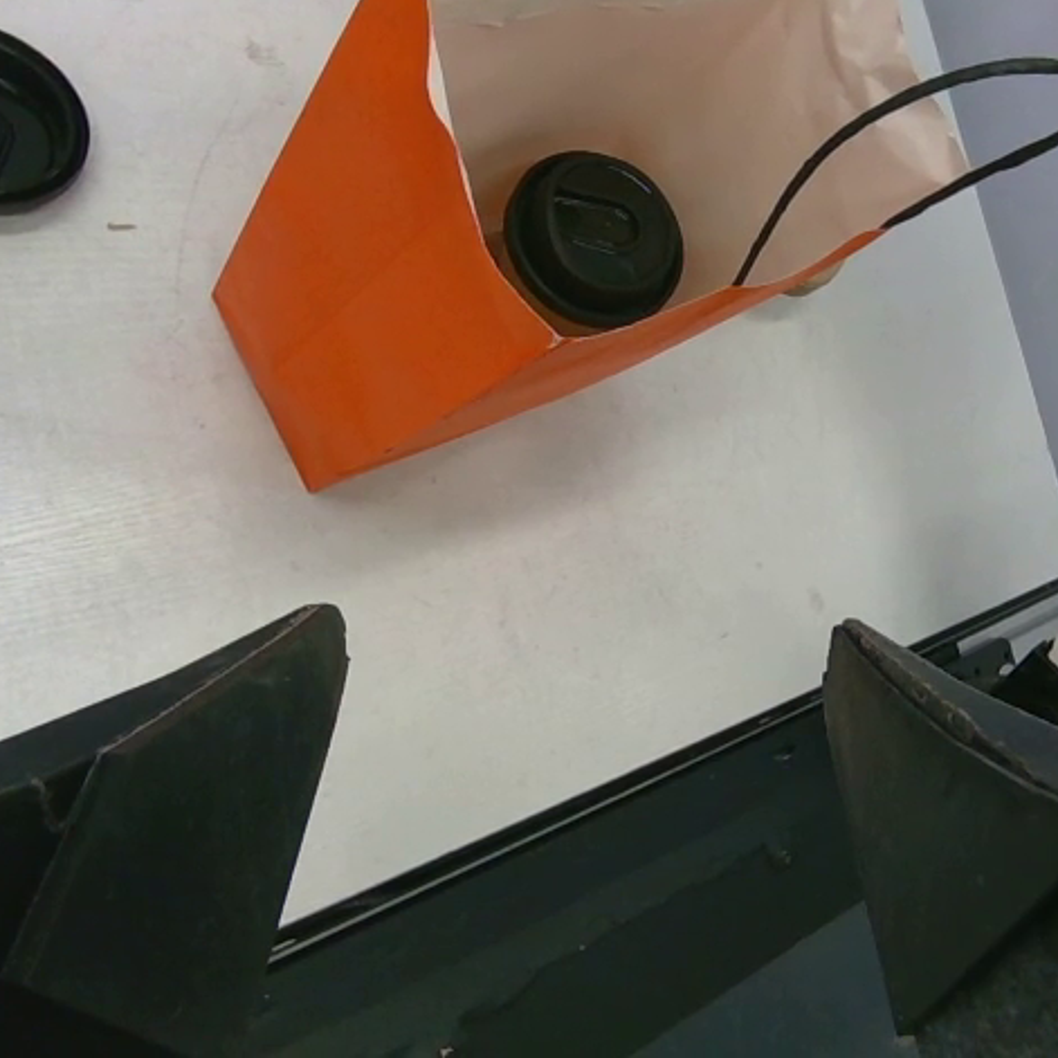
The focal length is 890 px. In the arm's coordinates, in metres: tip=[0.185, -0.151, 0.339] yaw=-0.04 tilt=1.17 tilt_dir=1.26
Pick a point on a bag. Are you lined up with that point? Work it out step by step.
Bag: pixel (773, 104)
Spot straight below the gripper: (242, 678)
Error right in the image ≈ 0.157 m
Error up in the image ≈ 0.244 m
Image right, in the arm's axes = (cos(yaw), sin(yaw)) = (cos(-0.04), sin(-0.04)) = (0.999, -0.040)
Image up, in the arm's axes = (-sin(yaw), cos(yaw)) = (0.040, 0.999)
Move = error right × image right + error up × image up = 0.157 × (0.999, -0.040) + 0.244 × (0.040, 0.999) = (0.167, 0.237) m
Target = tip + move = (0.185, -0.151) + (0.167, 0.237) = (0.352, 0.086) m
Distance to move = √(0.167² + 0.237²) = 0.290 m
Lined up (within 0.02 m)? 0.290 ≥ 0.02, so no
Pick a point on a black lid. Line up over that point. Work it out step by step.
Black lid: pixel (594, 232)
Spot straight below the gripper: (242, 678)
Error right in the image ≈ 0.111 m
Error up in the image ≈ 0.204 m
Image right, in the arm's axes = (cos(yaw), sin(yaw)) = (cos(-0.04), sin(-0.04)) = (0.999, -0.040)
Image up, in the arm's axes = (-sin(yaw), cos(yaw)) = (0.040, 0.999)
Move = error right × image right + error up × image up = 0.111 × (0.999, -0.040) + 0.204 × (0.040, 0.999) = (0.119, 0.199) m
Target = tip + move = (0.185, -0.151) + (0.119, 0.199) = (0.304, 0.048) m
Distance to move = √(0.119² + 0.199²) = 0.232 m
Lined up before the move (within 0.02 m)? 0.232 ≥ 0.02, so no
